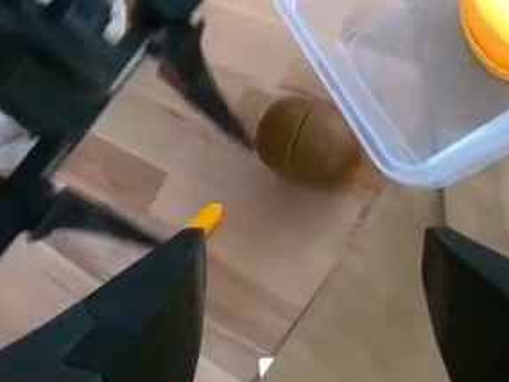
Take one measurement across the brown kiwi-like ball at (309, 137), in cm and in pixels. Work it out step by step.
Actual size ≈ 5.1 cm
Edge pixels: (300, 183), (317, 101)
Size in the image = √((317 - 300)² + (183 - 101)²) = 84 px
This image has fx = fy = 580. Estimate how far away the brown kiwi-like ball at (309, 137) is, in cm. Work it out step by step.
Distance from the camera = focal length · actual size / size in the image = 580 · 5.1 / 84 = 35.2 cm
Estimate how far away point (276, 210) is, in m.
0.375
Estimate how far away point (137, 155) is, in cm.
43.2
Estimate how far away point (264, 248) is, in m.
0.368
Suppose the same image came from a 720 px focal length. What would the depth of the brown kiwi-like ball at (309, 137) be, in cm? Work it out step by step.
Distance from the camera = focal length · actual size / size in the image = 720 · 5.1 / 84 = 43.7 cm
